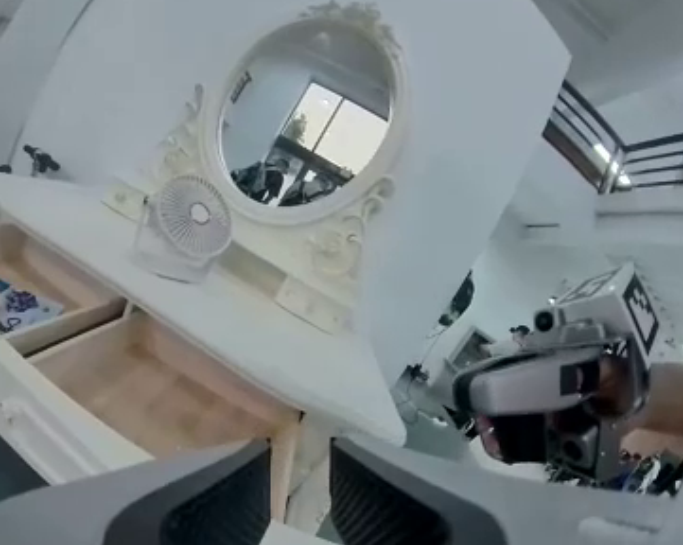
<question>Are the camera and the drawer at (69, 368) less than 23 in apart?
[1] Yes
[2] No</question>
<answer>1</answer>
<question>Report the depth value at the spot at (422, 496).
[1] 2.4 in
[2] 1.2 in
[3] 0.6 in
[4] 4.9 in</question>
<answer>1</answer>
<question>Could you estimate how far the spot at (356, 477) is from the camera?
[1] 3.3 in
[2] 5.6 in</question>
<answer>1</answer>
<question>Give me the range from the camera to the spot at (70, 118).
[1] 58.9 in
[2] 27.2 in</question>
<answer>2</answer>
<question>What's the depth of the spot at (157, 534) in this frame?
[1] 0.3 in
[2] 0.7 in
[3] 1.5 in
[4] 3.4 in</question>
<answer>3</answer>
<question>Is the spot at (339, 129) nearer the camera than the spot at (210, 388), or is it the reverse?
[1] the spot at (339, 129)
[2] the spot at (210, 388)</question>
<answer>2</answer>
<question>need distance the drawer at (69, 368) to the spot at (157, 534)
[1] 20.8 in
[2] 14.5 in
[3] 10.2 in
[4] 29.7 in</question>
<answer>2</answer>
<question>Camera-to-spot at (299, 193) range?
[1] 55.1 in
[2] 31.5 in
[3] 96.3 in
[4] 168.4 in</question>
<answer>2</answer>
